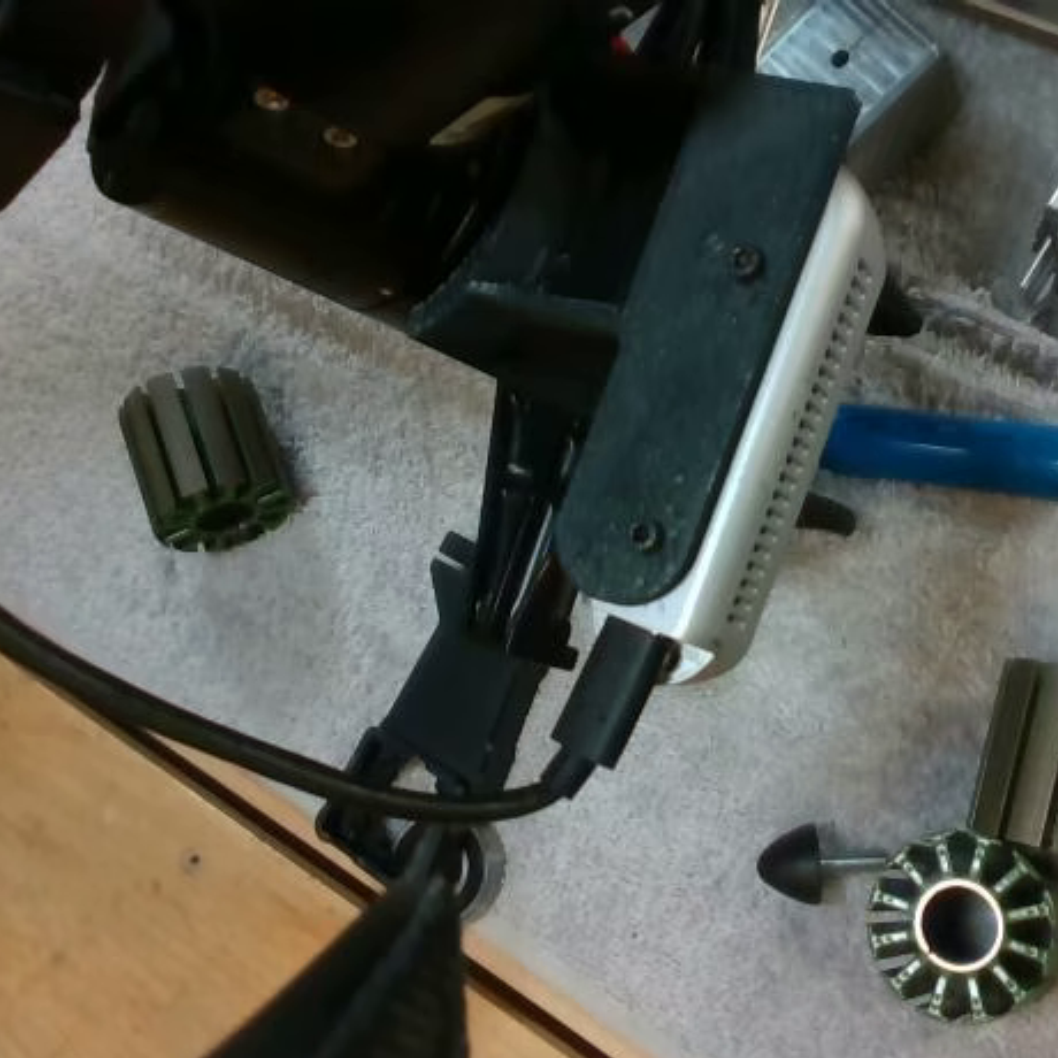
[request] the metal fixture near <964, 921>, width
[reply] The width across the metal fixture near <964, 921> works out to 3.9 cm.
